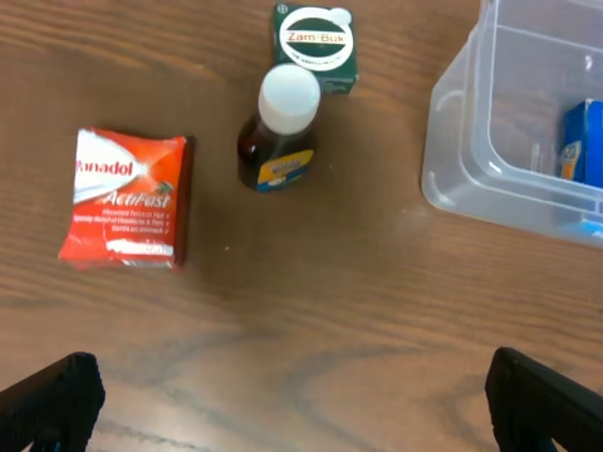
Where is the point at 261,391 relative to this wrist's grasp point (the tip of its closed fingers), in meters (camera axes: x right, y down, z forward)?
(-0.022, 0.076, 0.175)

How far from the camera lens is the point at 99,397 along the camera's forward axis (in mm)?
95

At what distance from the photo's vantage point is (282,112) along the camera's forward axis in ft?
0.65

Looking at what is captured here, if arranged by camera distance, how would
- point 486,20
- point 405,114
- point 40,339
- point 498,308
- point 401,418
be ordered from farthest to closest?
point 405,114
point 498,308
point 401,418
point 40,339
point 486,20

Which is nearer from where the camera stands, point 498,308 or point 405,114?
point 498,308

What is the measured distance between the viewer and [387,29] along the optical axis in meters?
0.35

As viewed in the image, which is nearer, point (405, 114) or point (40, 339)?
point (40, 339)

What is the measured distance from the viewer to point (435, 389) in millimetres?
288

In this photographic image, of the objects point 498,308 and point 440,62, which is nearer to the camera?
point 498,308

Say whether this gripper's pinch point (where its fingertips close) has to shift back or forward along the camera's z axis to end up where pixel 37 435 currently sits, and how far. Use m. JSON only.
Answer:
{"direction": "back", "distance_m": 0.024}

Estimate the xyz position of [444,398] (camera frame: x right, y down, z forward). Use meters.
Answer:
(0.099, 0.121, 0.288)

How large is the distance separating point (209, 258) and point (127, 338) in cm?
7.5

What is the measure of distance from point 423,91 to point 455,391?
23.3 centimetres

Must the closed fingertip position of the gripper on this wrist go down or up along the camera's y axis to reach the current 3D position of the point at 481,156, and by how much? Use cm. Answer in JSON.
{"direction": "up", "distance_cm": 7.3}

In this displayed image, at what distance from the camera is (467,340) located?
299mm

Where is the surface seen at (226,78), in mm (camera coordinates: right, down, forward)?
(-59, -115, 316)

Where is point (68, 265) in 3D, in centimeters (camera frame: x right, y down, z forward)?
(-15.8, 2.7, 26.9)

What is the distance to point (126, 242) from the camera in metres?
0.24

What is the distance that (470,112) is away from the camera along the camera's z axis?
0.779 feet

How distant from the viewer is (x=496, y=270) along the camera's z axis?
1.033ft

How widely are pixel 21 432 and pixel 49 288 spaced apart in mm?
231

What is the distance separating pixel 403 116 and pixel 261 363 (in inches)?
8.64

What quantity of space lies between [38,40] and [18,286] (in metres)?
0.19

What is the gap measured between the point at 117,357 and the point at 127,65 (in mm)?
214

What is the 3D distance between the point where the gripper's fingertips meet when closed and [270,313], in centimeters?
19.0

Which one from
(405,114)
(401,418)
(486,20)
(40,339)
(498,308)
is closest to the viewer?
(486,20)

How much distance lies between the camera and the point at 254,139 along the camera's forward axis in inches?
9.14
